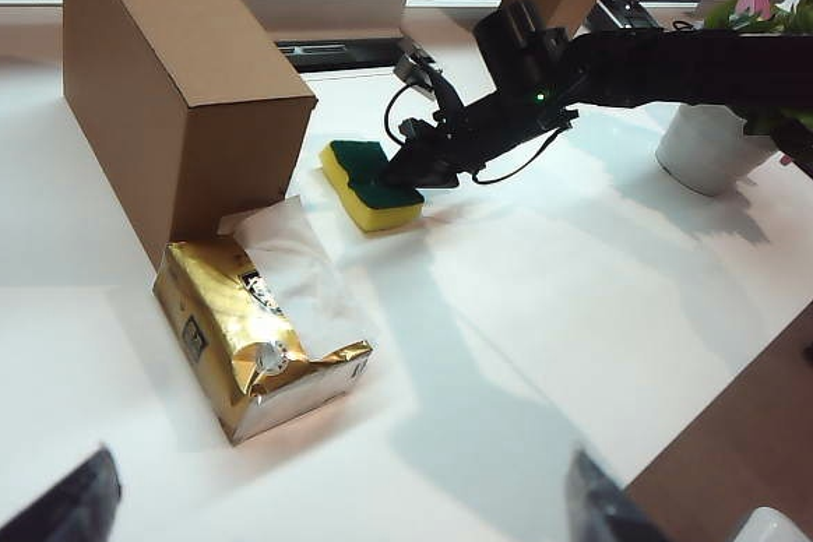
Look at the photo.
Prompt: Going to the tissue pack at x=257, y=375 and then back again, does the gripper move rightward first, in the camera's view?
Response: no

Prompt: Want the tissue pack farther from the image centre? Push it from which side, left or right?
Response: right

